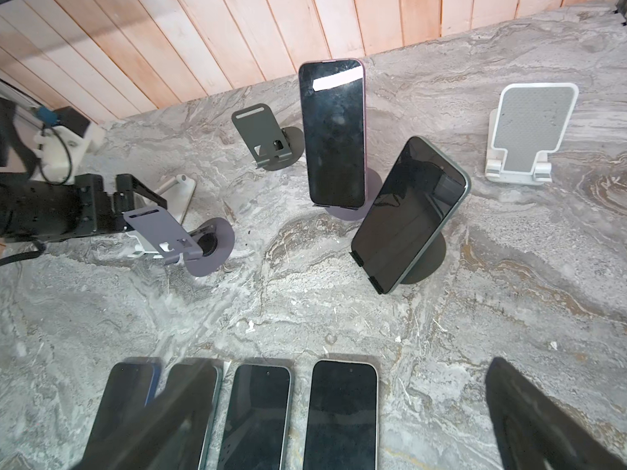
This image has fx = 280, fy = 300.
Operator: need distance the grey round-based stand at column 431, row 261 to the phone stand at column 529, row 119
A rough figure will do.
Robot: 7 inches
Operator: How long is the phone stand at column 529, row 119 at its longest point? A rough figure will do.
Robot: 4 inches
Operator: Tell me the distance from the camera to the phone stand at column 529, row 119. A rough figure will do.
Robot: 11 inches
